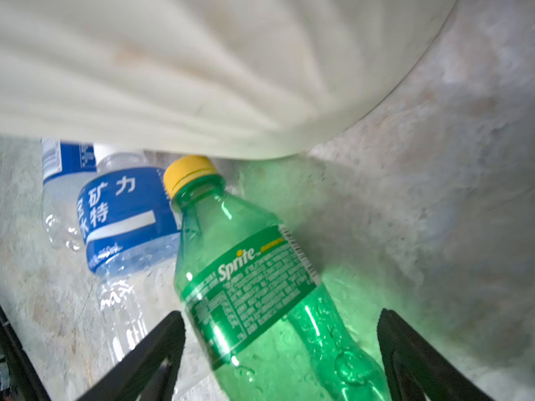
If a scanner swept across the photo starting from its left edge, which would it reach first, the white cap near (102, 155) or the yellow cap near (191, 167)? the white cap
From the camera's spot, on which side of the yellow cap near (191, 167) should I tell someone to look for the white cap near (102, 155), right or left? left
